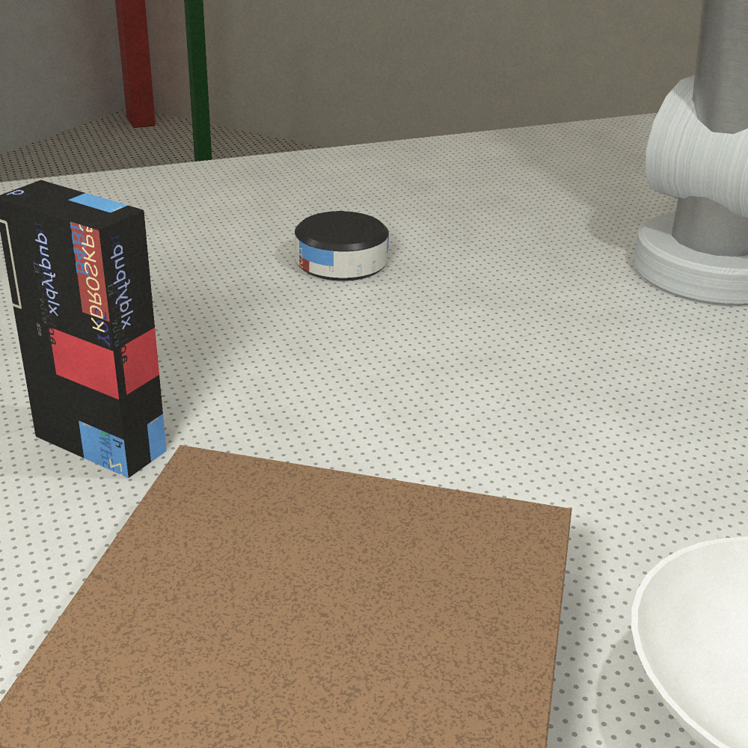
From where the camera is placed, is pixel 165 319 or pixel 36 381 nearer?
pixel 36 381

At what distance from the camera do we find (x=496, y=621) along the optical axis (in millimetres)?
483

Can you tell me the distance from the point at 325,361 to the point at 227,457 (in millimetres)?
203

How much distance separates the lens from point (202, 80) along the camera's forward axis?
9.197 ft

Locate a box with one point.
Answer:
(85,323)

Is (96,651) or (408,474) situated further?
(408,474)

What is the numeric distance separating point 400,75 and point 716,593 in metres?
3.072

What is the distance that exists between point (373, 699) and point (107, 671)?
11.9 cm

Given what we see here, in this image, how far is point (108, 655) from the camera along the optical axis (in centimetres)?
45.8

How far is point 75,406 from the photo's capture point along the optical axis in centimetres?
64.2

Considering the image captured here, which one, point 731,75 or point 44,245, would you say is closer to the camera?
point 44,245

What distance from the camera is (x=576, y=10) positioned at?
9.941ft

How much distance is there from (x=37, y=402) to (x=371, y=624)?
0.990 ft

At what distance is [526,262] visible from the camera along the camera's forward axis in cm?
94.6

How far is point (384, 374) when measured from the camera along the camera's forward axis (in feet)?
2.512

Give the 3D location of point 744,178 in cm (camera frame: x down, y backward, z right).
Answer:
(-15.9, -82.6, 30.1)

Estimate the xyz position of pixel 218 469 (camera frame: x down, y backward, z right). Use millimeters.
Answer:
(54, -581, -89)

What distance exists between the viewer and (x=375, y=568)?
0.512 m
